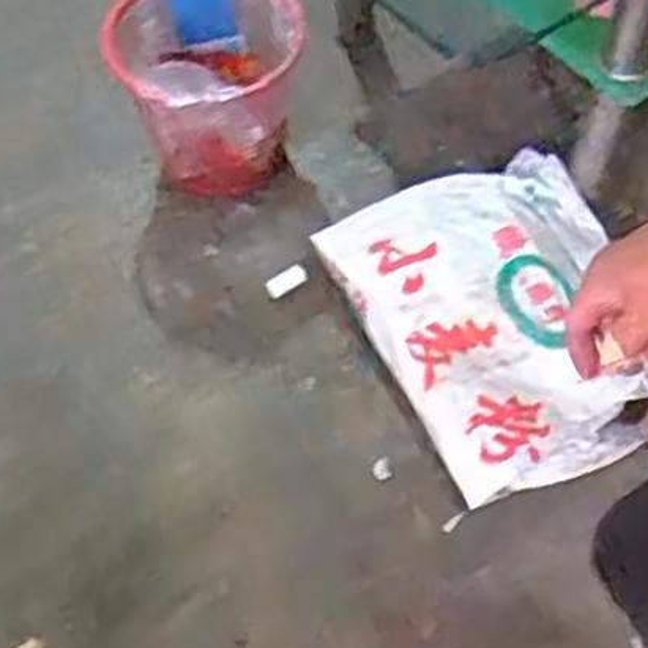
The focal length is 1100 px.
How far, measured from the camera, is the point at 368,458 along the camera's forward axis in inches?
51.88

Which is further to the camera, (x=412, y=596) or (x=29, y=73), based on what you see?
(x=29, y=73)

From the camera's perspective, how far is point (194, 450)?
134.7cm

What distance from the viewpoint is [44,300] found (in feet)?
4.804

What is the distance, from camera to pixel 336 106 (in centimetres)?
158.9

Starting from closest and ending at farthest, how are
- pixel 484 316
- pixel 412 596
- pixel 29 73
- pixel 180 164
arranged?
pixel 412 596 < pixel 484 316 < pixel 180 164 < pixel 29 73

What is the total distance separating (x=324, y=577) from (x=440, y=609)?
0.444ft

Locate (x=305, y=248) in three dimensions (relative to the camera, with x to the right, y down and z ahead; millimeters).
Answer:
(-25, -102, 1491)

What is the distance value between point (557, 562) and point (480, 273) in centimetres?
37.0

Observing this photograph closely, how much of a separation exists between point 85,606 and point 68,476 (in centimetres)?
17.6

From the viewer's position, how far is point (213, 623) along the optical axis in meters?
1.194

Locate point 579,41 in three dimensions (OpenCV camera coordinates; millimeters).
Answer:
(290, -321, 1233)

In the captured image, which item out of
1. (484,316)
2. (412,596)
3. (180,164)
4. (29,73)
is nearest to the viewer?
(412,596)

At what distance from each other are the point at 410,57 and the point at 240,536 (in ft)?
2.452

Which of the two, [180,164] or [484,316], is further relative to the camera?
[180,164]

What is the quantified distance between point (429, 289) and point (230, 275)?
297 millimetres

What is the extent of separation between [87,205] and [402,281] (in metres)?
0.494

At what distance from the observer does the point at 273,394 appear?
4.559ft

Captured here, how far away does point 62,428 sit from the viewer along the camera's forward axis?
1365 millimetres

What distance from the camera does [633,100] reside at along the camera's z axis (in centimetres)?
127.6

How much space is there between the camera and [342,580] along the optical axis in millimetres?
1217

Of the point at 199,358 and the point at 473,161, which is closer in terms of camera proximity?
the point at 199,358

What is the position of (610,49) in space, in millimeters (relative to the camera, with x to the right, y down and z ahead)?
(329, -315, 1242)
